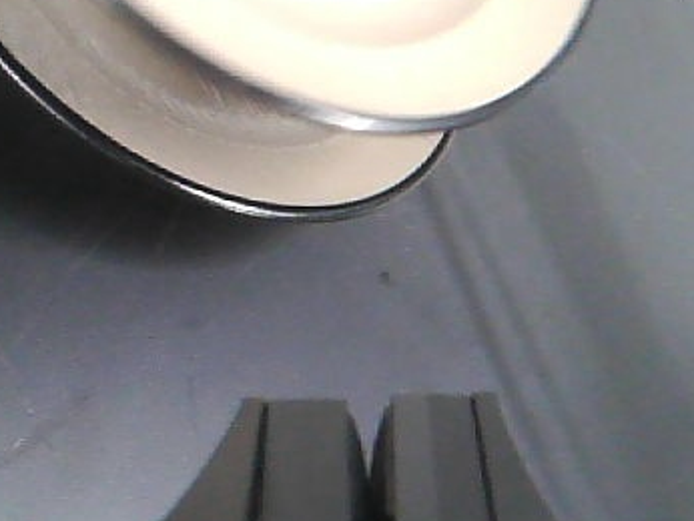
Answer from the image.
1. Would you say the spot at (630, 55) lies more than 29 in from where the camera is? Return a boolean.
False
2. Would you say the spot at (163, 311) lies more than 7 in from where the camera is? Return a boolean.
True
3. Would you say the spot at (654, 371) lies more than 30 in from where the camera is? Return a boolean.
False
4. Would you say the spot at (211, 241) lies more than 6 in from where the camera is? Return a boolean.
True
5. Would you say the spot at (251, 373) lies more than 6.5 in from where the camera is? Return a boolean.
True
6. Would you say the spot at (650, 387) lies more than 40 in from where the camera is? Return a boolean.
False
